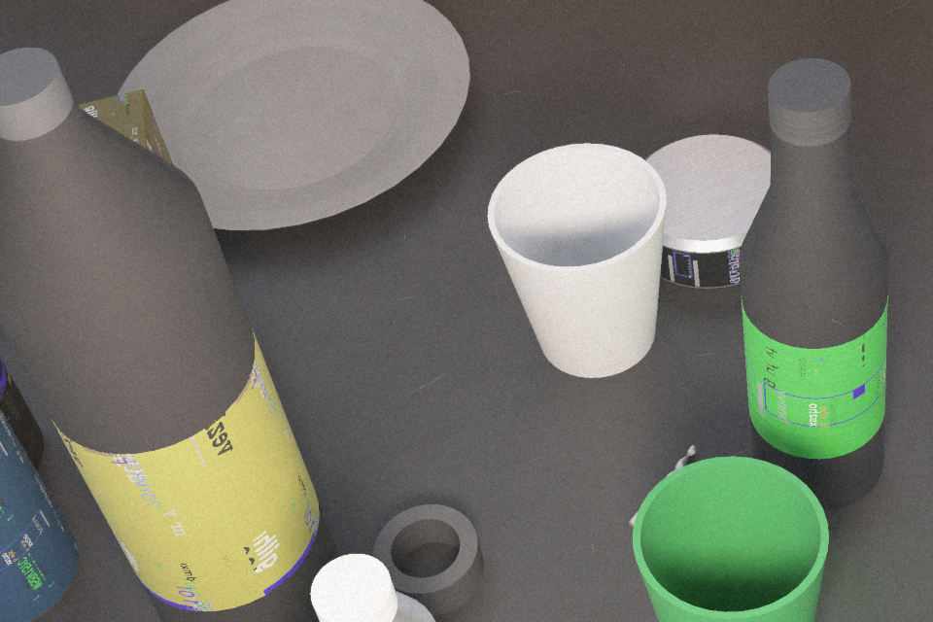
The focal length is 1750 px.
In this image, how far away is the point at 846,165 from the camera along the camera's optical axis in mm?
664

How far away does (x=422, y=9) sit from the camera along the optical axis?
1058mm

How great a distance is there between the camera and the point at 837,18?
40.08 inches

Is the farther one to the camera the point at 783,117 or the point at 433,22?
the point at 433,22

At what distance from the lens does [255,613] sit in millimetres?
772

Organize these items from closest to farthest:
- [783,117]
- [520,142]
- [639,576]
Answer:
[783,117]
[639,576]
[520,142]

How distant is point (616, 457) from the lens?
83.5cm

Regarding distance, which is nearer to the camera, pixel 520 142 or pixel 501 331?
pixel 501 331

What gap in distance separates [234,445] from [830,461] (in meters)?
0.262

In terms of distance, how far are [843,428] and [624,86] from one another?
0.321 m

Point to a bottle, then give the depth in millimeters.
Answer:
(150, 362), 647 millimeters

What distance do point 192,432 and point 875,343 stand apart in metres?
0.281

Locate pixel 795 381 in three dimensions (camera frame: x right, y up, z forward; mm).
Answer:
(137, -29, 731)

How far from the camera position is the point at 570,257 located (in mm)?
889

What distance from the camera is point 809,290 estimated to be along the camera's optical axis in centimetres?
69.1

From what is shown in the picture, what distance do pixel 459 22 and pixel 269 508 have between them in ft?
1.413

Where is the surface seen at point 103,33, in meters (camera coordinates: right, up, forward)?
(-0.233, 0.178, 1.124)

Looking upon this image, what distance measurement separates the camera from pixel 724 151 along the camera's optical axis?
2.988 feet
